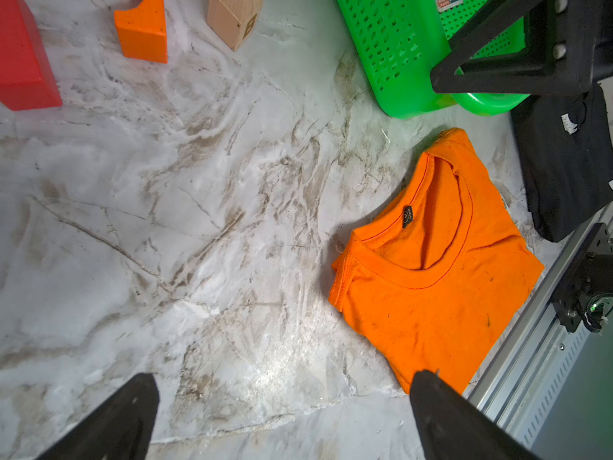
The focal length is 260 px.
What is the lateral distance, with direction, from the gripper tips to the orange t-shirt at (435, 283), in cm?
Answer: right 16.4
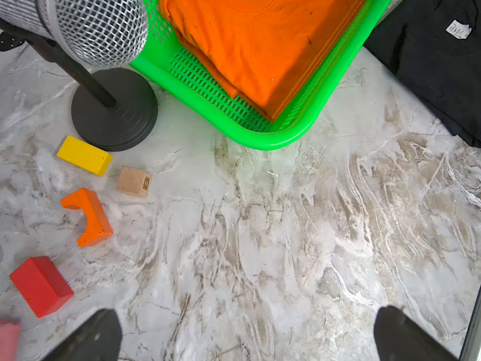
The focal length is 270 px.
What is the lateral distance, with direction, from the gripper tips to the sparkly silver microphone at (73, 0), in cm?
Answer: left 8.8
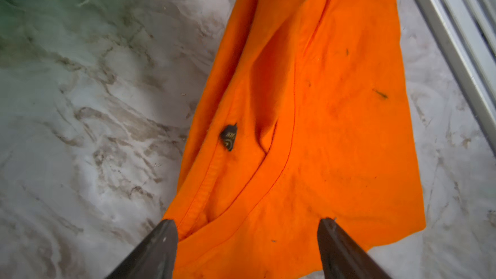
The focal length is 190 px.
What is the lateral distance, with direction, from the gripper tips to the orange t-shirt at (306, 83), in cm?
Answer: right 5.1
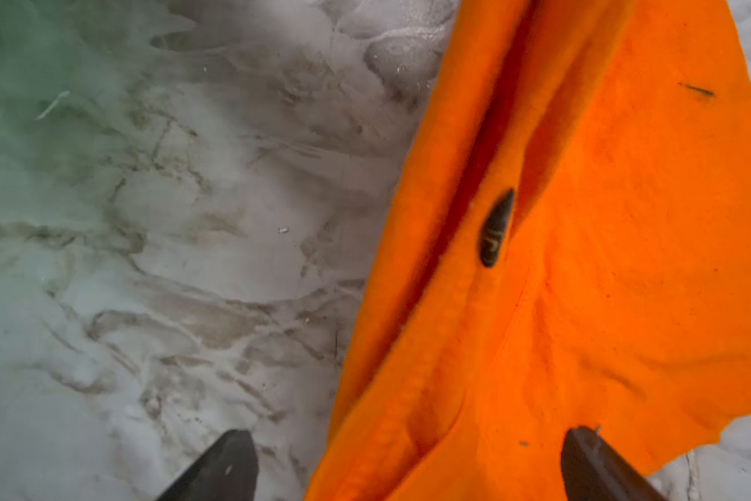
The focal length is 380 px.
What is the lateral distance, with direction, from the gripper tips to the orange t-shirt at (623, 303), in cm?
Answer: right 8.7
